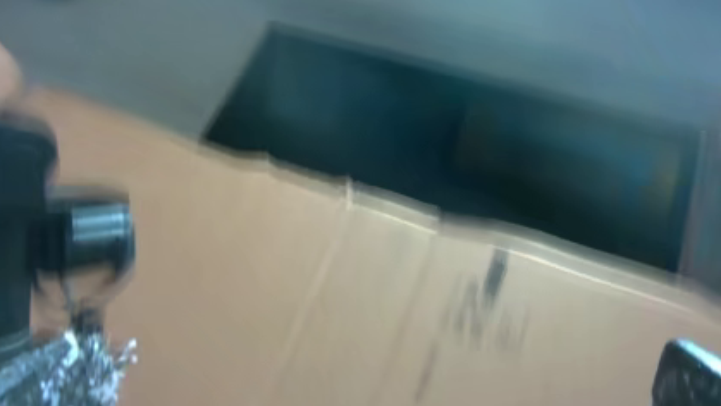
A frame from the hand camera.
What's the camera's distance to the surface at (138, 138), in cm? 98.8 cm
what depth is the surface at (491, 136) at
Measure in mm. 2732 mm
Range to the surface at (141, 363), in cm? 81.0 cm
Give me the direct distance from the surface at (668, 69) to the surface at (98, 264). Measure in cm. 267.8 cm
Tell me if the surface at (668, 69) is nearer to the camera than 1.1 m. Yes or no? no
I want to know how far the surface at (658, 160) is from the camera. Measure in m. 2.515 m
